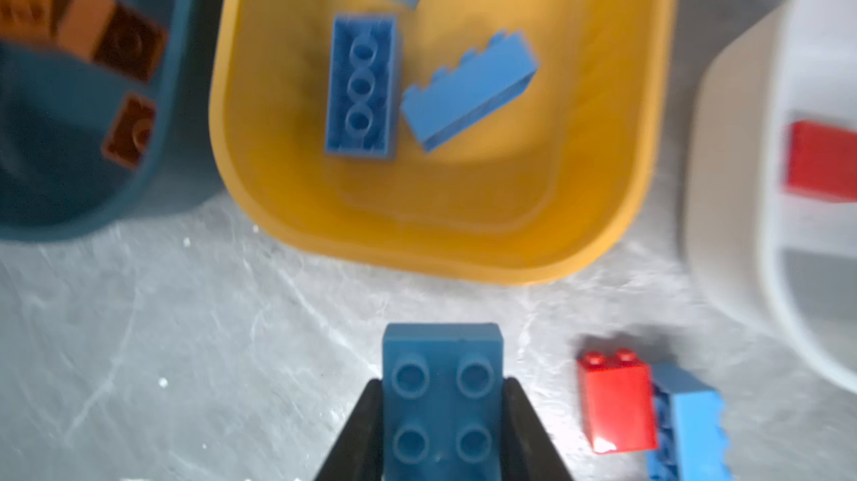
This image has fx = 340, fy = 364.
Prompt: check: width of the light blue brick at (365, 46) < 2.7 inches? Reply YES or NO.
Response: YES

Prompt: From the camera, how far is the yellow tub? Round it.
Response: Roughly 7 inches from the viewpoint.

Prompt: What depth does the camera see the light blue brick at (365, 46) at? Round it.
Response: The light blue brick at (365, 46) sits about 7 inches away.

